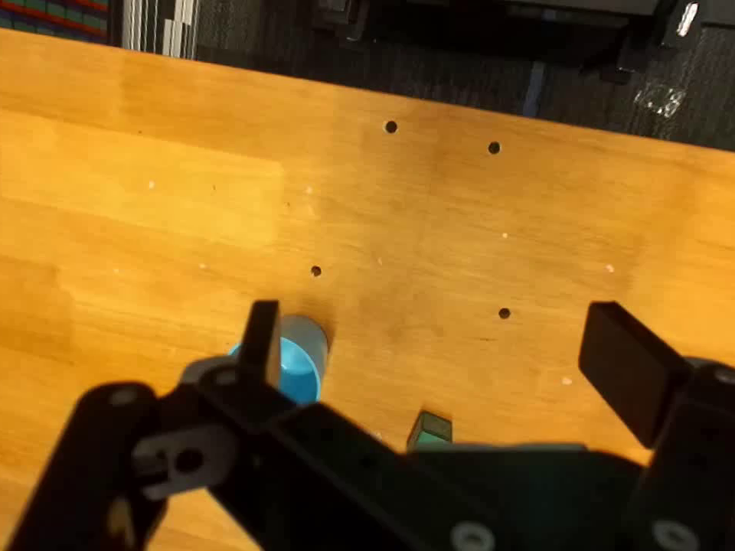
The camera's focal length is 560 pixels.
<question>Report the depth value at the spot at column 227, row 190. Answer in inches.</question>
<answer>18.7 in</answer>
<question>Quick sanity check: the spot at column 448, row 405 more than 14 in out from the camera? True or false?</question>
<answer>true</answer>
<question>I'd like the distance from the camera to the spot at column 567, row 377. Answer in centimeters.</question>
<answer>46.6 cm</answer>
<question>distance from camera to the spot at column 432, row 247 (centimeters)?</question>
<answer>45.8 cm</answer>
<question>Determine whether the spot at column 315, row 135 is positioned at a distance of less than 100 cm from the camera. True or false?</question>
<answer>true</answer>
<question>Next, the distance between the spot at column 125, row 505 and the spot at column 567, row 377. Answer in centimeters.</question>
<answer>43.7 cm</answer>
